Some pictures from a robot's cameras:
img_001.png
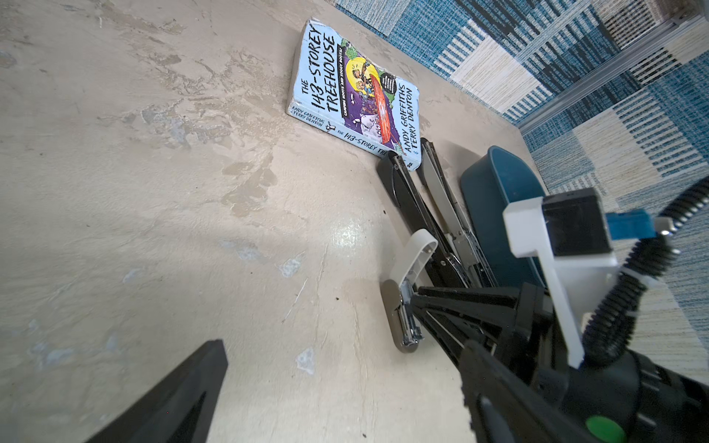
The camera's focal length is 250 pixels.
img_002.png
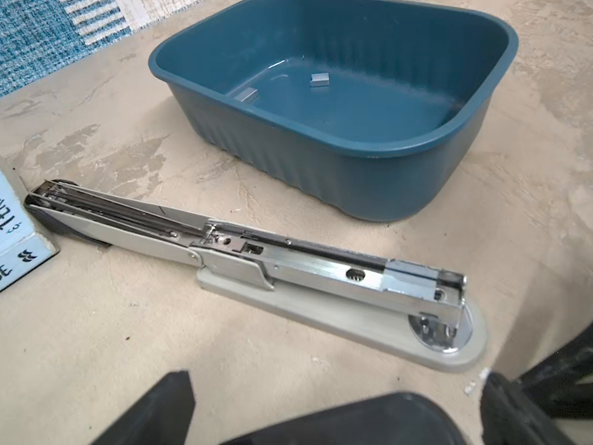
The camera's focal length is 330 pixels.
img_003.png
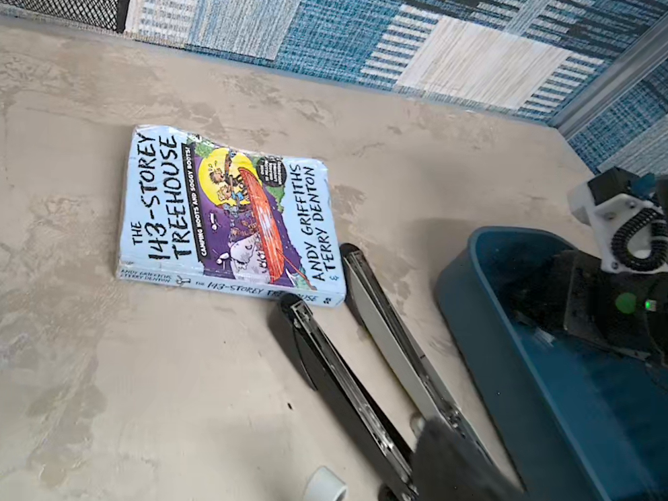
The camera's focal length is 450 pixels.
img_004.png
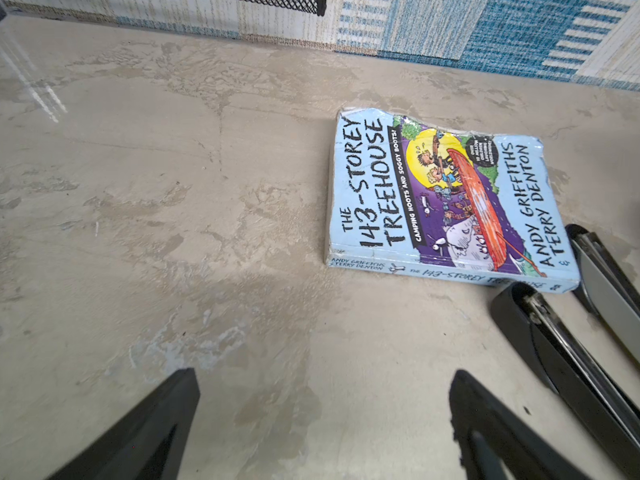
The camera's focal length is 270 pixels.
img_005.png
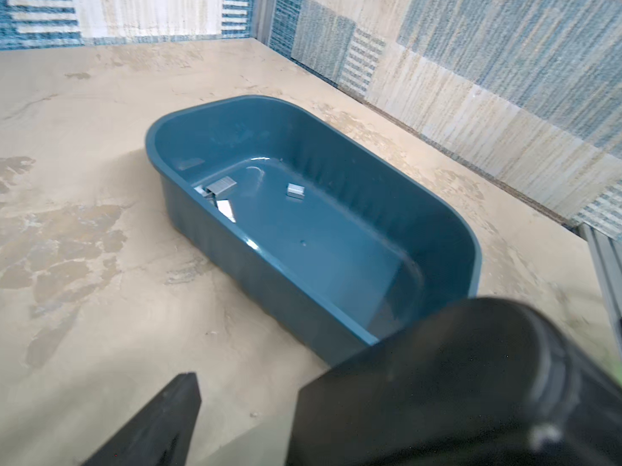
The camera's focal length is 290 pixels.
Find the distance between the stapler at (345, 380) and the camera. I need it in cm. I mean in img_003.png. 36.1 cm
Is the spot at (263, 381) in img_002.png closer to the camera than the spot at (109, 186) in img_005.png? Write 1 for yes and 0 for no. 1
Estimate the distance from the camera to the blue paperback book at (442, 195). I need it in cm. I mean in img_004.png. 22.1 cm
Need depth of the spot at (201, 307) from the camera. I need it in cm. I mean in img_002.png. 19.4 cm
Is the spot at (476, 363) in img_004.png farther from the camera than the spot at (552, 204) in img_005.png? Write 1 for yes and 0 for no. 0
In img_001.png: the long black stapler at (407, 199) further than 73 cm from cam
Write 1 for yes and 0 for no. 0
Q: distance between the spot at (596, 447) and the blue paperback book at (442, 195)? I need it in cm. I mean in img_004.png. 17.9 cm
